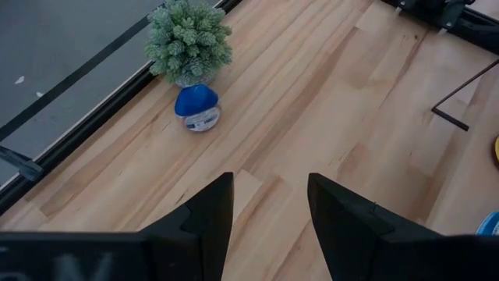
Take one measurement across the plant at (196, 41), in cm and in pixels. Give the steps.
Actual size: about 12.4 cm
Opposite edges: (148, 41), (225, 41)
Size in pixels = 225 - 148 = 77 px
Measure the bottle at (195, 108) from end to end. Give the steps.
Actual size: about 6.6 cm
Opposite edges: (176, 112), (218, 104)
Size in pixels = sqrt((218 - 176)^2 + (112 - 104)^2) = 43 px
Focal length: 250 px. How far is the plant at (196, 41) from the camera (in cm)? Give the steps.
Distance = focal length * actual size / size in pixels = 250 * 12.4 / 77 = 40.3 cm
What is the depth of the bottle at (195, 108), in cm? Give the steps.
Distance = focal length * actual size / size in pixels = 250 * 6.6 / 43 = 38.4 cm
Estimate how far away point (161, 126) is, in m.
0.458
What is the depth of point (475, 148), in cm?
29.4
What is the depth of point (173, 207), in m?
0.403
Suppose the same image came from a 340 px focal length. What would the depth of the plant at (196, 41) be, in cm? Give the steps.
Distance = focal length * actual size / size in pixels = 340 * 12.4 / 77 = 54.8 cm
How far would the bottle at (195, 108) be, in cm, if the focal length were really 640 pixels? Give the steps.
Distance = focal length * actual size / size in pixels = 640 * 6.6 / 43 = 98.2 cm
